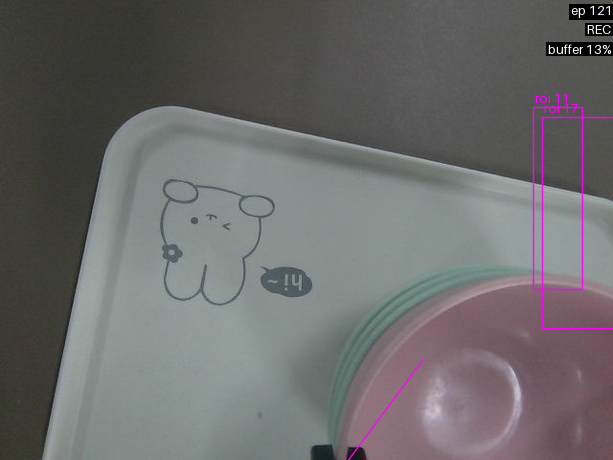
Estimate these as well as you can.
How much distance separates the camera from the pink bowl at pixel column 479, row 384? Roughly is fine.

The depth is 21 cm.

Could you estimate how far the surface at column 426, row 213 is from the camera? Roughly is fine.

Roughly 25 cm from the viewpoint.

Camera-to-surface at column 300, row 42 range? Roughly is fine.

I'd say 25 cm.

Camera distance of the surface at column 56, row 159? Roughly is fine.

Looks like 23 cm.

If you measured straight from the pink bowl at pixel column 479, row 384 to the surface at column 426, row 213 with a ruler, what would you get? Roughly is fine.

My estimate is 9 cm.

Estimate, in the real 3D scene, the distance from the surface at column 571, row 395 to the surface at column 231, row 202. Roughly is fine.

Around 19 cm, point to point.

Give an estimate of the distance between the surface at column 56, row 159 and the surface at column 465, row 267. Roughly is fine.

About 23 cm.

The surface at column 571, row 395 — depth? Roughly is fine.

Somewhere near 21 cm.

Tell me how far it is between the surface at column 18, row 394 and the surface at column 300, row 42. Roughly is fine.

24 cm or so.

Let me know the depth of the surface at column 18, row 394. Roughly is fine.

Looks like 23 cm.

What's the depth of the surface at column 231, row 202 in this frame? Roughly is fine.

Roughly 24 cm.

